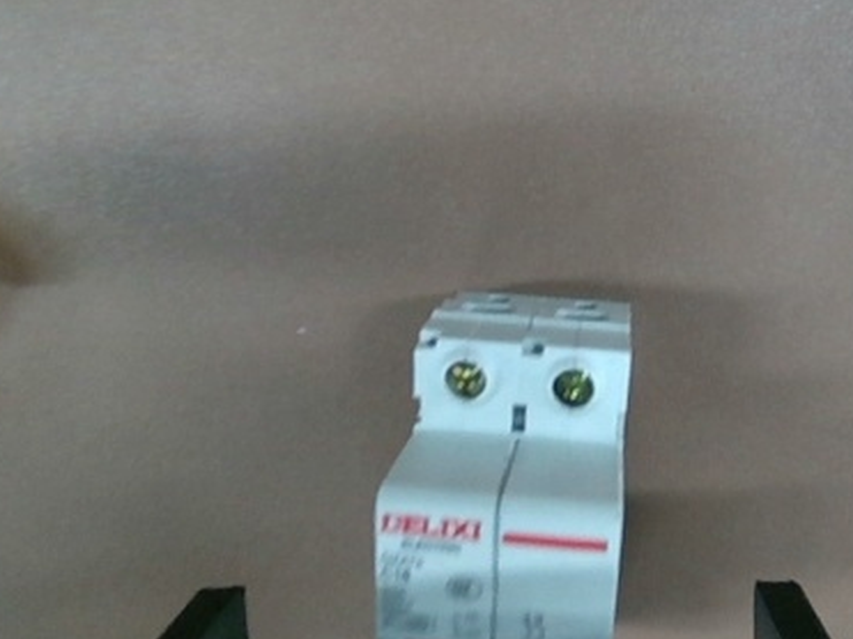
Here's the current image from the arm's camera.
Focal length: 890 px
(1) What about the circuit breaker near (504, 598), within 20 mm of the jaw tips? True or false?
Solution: False
